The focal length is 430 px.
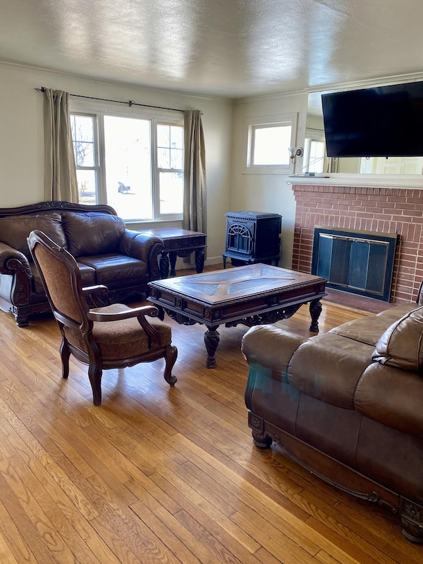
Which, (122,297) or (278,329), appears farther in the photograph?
(122,297)

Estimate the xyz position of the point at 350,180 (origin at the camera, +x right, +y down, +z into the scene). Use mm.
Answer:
(1642, -1202, 5078)

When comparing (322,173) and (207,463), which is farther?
(322,173)

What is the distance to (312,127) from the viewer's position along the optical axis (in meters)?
5.64

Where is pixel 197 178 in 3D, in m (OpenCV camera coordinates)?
(-0.20, -1.48, 6.17)

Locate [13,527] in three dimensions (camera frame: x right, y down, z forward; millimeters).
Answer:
(-795, 983, 1734)

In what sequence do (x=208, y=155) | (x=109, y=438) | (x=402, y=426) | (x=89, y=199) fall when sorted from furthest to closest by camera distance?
(x=208, y=155) > (x=89, y=199) > (x=109, y=438) > (x=402, y=426)

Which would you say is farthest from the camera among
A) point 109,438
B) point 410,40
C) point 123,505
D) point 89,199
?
point 89,199

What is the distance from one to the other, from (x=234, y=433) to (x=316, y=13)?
2716 millimetres

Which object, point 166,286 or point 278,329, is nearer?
point 278,329

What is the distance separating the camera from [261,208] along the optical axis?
639cm

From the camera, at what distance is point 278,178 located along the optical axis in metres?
6.08

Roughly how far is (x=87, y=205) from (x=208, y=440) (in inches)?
144

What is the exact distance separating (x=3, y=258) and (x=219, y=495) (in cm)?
284

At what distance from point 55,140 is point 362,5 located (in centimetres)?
343

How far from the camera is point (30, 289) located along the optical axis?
12.9ft

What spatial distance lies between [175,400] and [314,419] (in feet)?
3.60

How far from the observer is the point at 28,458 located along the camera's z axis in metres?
2.15

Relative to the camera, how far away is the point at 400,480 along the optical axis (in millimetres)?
1615

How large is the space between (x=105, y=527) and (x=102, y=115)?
4.74 m

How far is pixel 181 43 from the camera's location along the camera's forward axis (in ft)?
11.7

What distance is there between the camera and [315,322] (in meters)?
3.96

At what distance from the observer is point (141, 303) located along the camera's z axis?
4722mm
